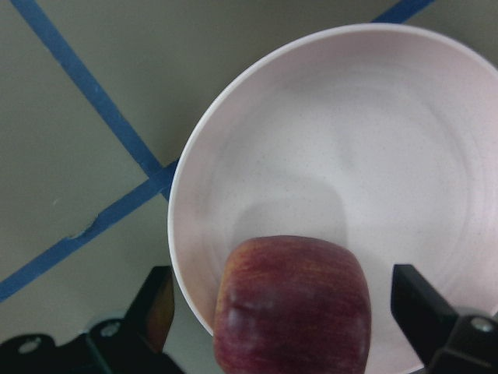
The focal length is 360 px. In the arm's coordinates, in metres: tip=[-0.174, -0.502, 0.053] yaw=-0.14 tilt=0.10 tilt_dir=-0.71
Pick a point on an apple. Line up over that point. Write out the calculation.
Apple: at (292, 313)
Going straight down, the gripper lands at: (281, 273)
Error right in the picture ~ 0.002 m
Error up in the picture ~ -0.009 m
Picture right, in the arm's axes = (cos(yaw), sin(yaw)) = (cos(-0.14), sin(-0.14)) = (0.990, -0.140)
Picture up, in the arm's axes = (-sin(yaw), cos(yaw)) = (0.140, 0.990)
Move = error right * picture right + error up * picture up = 0.002 * (0.990, -0.140) + (-0.009) * (0.140, 0.990) = (0.001, -0.009) m
New position = tip + move = (-0.174, -0.502) + (0.001, -0.009) = (-0.173, -0.511) m
Length of the move = sqrt(0.001**2 + (-0.009)**2) = 0.009 m
Lined up before the move (within 0.02 m)? 0.009 < 0.02, so yes
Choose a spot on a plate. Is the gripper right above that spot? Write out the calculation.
Plate: at (353, 140)
Going straight down, the gripper lands at: (281, 273)
Error right in the picture ~ 0.045 m
Error up in the picture ~ 0.050 m
Picture right, in the arm's axes = (cos(yaw), sin(yaw)) = (cos(-0.14), sin(-0.14)) = (0.990, -0.140)
Picture up, in the arm's axes = (-sin(yaw), cos(yaw)) = (0.140, 0.990)
Move = error right * picture right + error up * picture up = 0.045 * (0.990, -0.140) + 0.050 * (0.140, 0.990) = (0.052, 0.043) m
New position = tip + move = (-0.174, -0.502) + (0.052, 0.043) = (-0.122, -0.459) m
Length of the move = sqrt(0.052**2 + 0.043**2) = 0.067 m
Lined up (within 0.02 m)? 0.067 >= 0.02, so no
